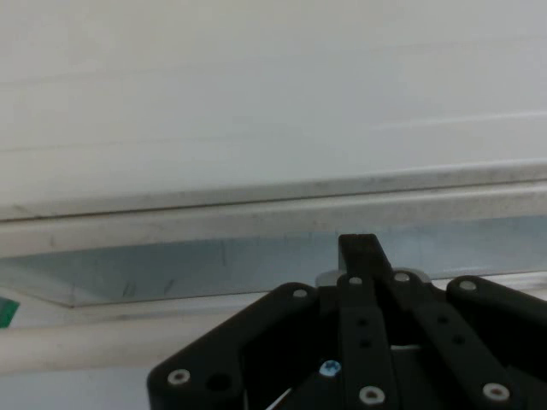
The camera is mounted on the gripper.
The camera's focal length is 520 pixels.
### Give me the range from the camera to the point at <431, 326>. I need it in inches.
4.6 inches

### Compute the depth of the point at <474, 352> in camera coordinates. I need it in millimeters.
106 millimeters

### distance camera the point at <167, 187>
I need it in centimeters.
16.7 centimeters

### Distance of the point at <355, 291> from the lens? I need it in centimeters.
14.1 centimeters

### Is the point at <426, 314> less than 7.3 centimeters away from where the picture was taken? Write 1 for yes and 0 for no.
0

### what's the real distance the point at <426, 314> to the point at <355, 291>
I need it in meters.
0.024 meters

